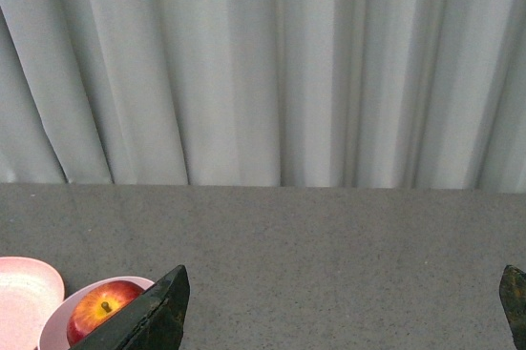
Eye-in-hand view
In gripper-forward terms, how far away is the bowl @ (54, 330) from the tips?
Roughly 0.191 m
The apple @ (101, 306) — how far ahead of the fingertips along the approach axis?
Roughly 0.180 m
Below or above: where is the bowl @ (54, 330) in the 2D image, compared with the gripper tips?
Below
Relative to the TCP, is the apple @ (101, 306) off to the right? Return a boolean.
False
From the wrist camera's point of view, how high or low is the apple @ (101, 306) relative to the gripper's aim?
Down by 0.208 m
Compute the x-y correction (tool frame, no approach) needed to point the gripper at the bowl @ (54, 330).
Left by 0.272 m, down by 0.256 m
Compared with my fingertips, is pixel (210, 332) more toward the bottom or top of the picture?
Bottom
